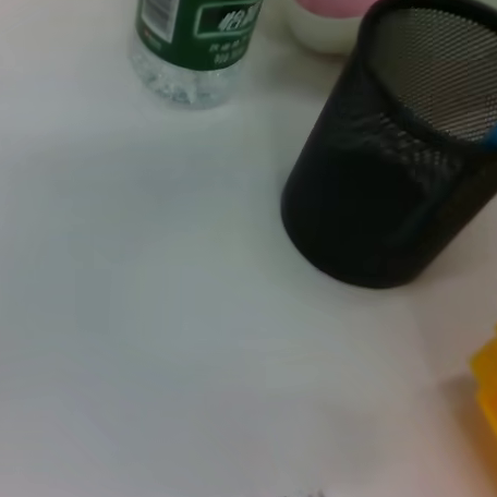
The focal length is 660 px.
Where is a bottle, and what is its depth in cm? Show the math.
Position in the image: (192, 36)
Opposite edges: (135, 35), (246, 51)
Apparent span = √((246 − 135)² + (51 − 35)²) = 112 px
Physical span ≈ 5.5 cm
Distance = focal length × physical span / apparent span = 660 × 5.5 / 112 = 32.4 cm
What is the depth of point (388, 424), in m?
0.272
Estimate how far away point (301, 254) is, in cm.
30.9
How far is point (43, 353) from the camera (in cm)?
26.3
